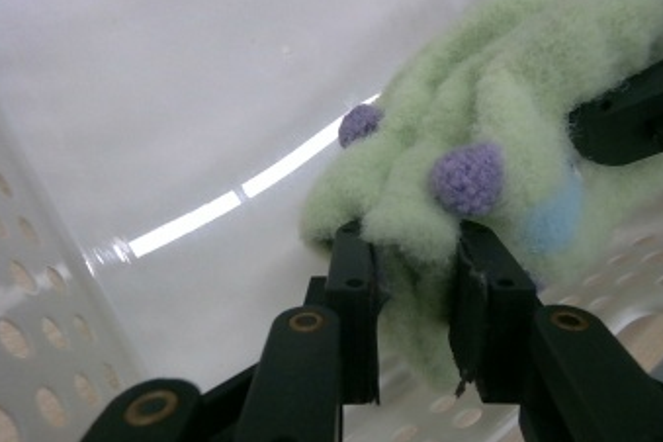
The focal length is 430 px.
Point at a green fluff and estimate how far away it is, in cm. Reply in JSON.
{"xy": [546, 45], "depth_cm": 8.9}
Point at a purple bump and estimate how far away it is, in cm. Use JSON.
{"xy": [468, 171], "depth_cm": 8.2}
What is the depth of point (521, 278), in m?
0.072
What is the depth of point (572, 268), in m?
0.099
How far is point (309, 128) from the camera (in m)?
0.163
